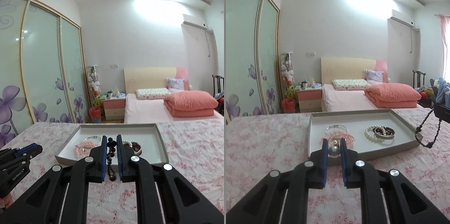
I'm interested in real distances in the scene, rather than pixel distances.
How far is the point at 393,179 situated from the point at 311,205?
168 millimetres

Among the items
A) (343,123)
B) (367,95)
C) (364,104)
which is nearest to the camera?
(343,123)

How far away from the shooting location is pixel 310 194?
0.163 metres

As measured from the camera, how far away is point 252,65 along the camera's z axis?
1021 millimetres

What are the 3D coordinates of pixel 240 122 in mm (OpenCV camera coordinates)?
(-448, 46, 371)

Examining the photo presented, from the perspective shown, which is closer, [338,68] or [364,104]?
[364,104]

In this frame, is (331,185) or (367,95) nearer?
(331,185)

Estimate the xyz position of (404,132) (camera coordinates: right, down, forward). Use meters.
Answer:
(0.233, 0.071, 0.339)

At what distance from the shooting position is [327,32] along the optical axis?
6.033 ft

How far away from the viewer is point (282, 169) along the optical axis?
0.208 metres

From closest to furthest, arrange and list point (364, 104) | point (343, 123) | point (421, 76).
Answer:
point (343, 123), point (364, 104), point (421, 76)

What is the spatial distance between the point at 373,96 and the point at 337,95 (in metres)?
0.535

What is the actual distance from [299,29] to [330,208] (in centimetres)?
250.1

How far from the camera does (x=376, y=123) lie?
399 millimetres

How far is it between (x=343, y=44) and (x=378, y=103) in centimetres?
150.3

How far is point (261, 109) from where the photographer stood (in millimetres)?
1334

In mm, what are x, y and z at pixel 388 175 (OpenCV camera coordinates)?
(34, 42, 62)

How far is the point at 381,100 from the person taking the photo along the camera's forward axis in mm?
1255

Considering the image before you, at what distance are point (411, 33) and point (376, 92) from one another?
8.384 feet

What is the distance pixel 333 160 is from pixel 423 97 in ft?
8.112

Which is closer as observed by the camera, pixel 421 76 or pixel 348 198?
pixel 348 198

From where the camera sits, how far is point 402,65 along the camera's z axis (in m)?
2.383

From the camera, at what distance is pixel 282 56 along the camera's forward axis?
5.822 ft
